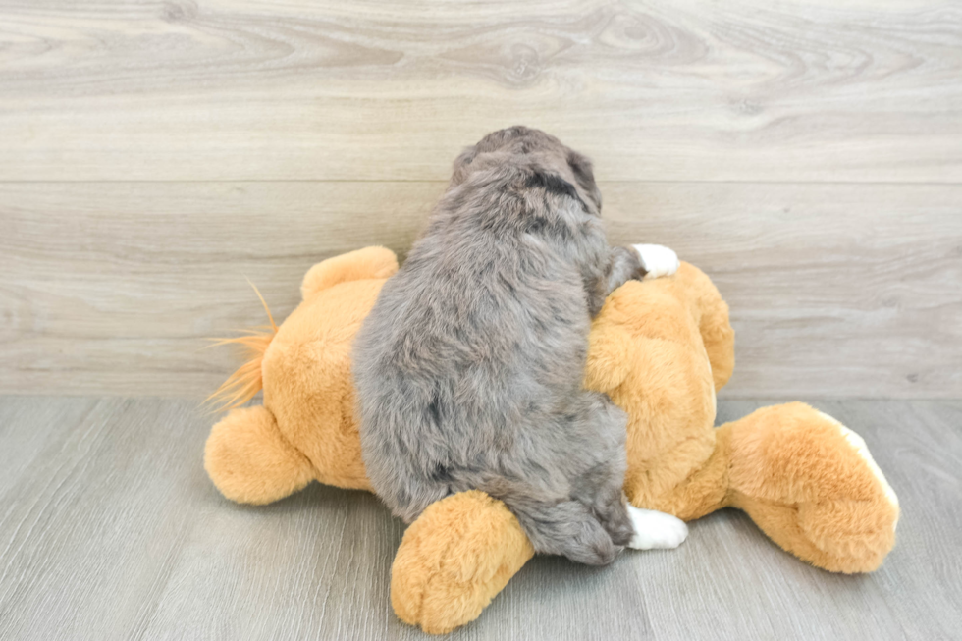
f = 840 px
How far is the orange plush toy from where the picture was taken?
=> Close to 559 mm.
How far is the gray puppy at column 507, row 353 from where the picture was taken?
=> Close to 518 mm.
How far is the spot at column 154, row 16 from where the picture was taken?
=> Close to 648 mm.
